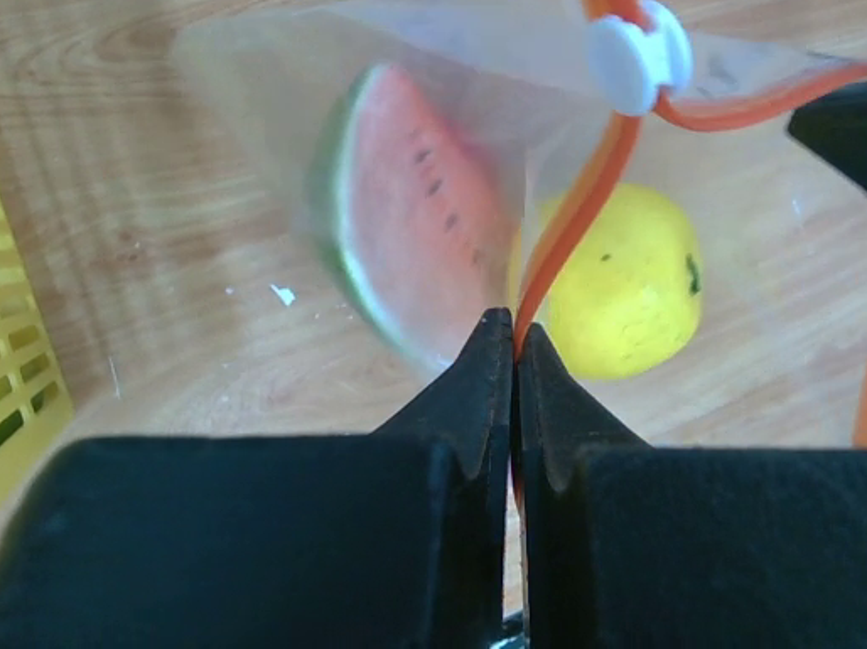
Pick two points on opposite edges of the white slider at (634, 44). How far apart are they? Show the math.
Actual span ~ 1.9 cm
Opposite edges: (621, 18), (659, 94)
Span in pixels = sqrt((659 - 621)**2 + (94 - 18)**2) = 85 px
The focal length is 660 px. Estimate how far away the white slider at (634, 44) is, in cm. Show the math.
Depth = focal length * actual span / span in pixels = 660 * 1.9 / 85 = 14.8 cm
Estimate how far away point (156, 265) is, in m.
0.34
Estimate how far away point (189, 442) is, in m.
0.04
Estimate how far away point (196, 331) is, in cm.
34.8
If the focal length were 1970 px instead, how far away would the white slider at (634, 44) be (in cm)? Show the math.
Depth = focal length * actual span / span in pixels = 1970 * 1.9 / 85 = 44.0 cm
